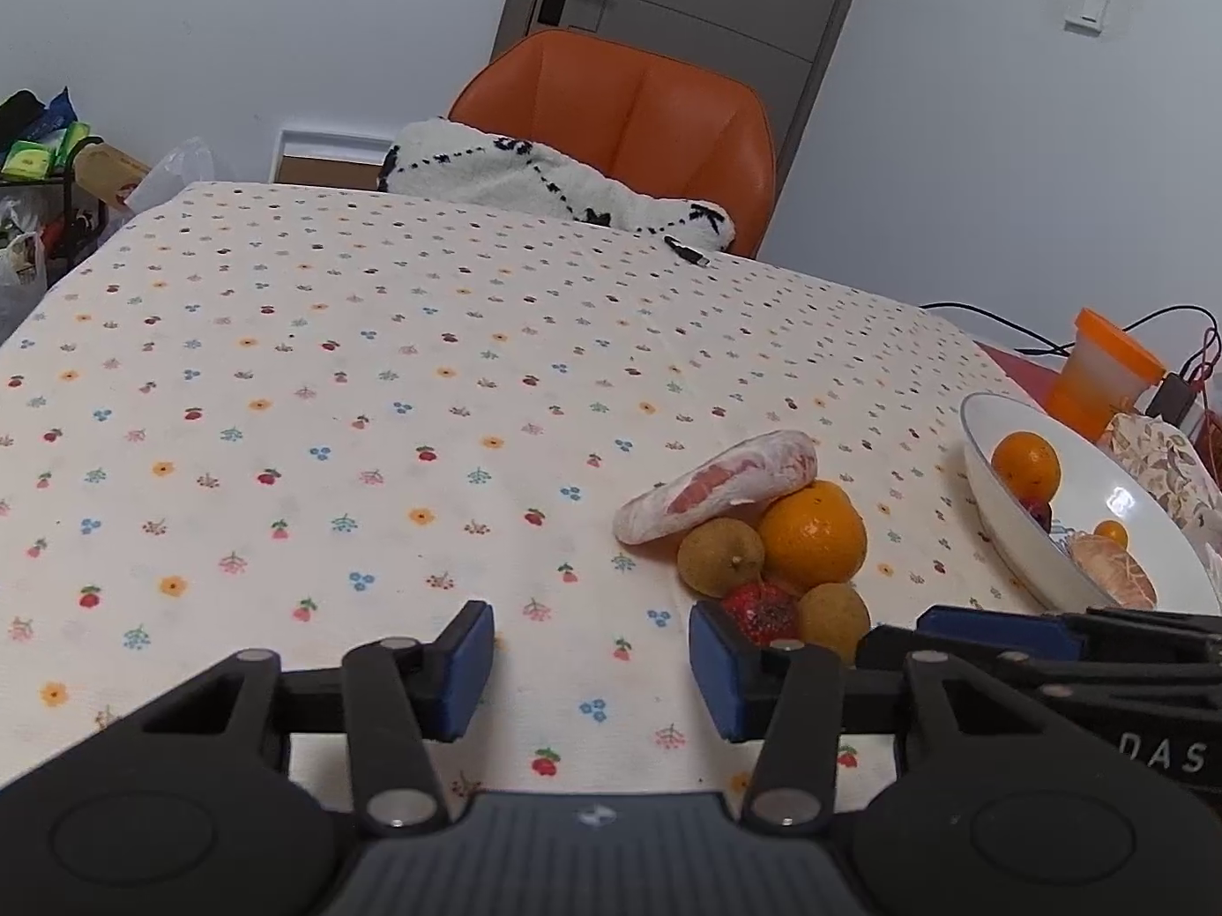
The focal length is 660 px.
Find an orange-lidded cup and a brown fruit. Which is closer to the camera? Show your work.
Orange-lidded cup: at (1108, 370), depth ≈ 43.8 cm
Brown fruit: at (721, 557), depth ≈ 19.5 cm
Compare the depths: 19.5 < 43.8
Closer to the camera: brown fruit
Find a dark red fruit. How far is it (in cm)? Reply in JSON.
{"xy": [765, 613], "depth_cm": 18.2}
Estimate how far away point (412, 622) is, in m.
0.17
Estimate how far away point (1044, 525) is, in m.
0.27
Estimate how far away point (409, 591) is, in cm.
17.8
